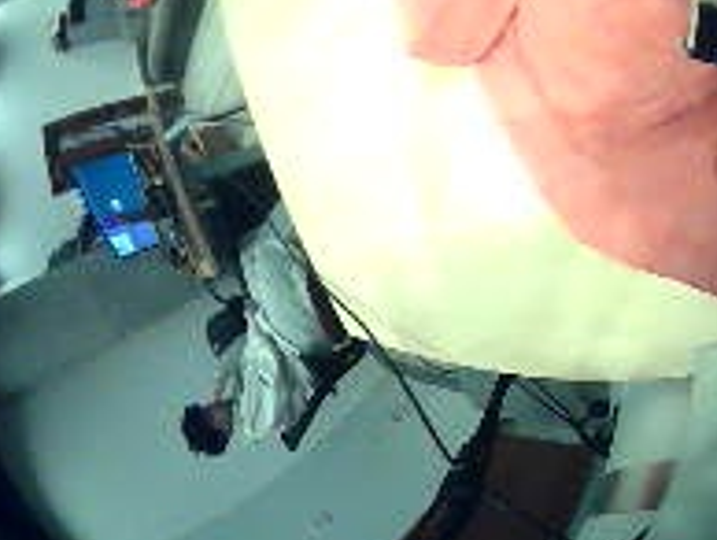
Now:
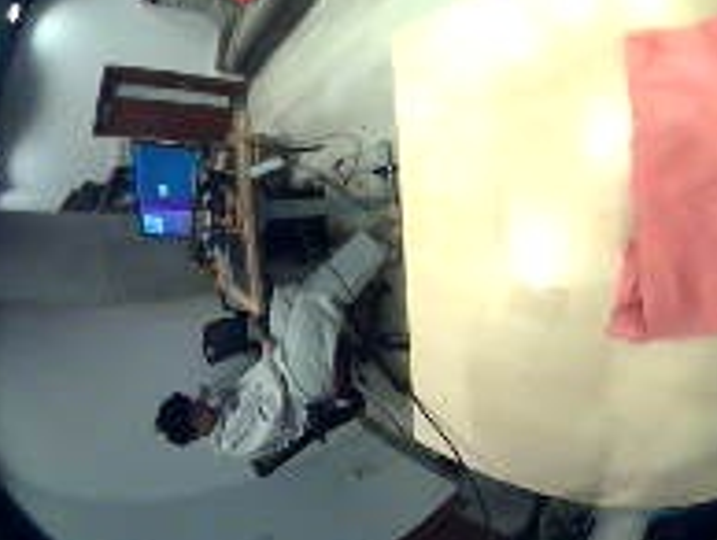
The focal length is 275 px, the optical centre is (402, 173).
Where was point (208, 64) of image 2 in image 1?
[135, 84]
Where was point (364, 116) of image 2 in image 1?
hidden
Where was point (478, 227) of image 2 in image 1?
[277, 22]
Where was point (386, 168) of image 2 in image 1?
hidden
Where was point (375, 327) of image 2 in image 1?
hidden
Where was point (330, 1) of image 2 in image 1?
out of view
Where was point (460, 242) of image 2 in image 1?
[272, 52]
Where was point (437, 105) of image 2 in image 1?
out of view
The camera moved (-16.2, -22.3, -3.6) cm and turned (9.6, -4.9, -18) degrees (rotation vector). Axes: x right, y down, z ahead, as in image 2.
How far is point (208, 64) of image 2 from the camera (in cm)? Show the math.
Same point in image 1: (135, 84)
Lens distortion: too large to triangulate
Estimated depth ≈ 340.5 cm
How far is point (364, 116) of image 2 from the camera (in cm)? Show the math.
Same point in image 1: hidden, so can't triangulate
Estimated depth ≈ 178.1 cm
